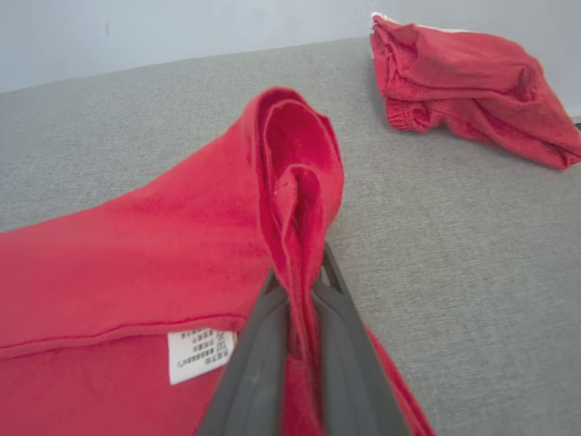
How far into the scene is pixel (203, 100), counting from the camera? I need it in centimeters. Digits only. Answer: 27.6
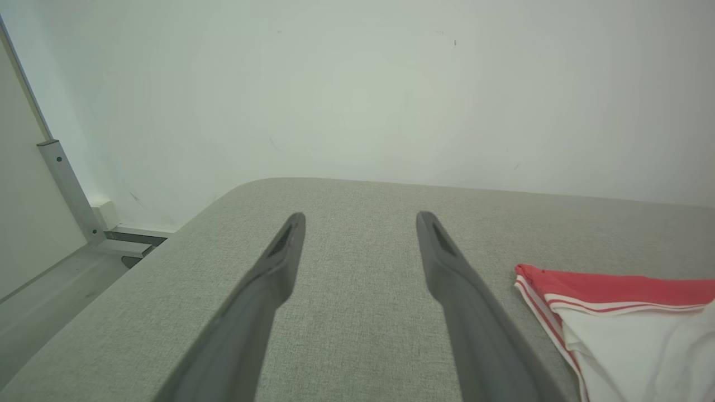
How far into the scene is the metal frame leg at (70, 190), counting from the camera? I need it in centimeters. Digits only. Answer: 72.3
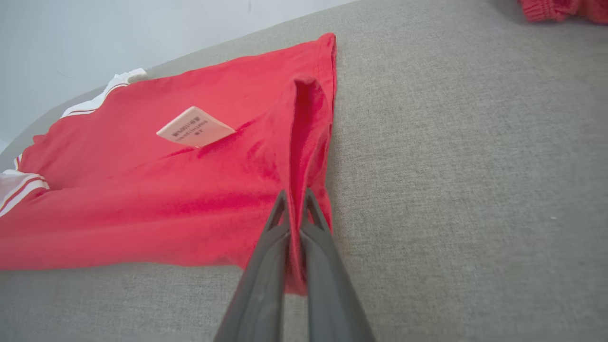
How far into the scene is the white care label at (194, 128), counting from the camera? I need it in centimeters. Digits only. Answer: 17.4
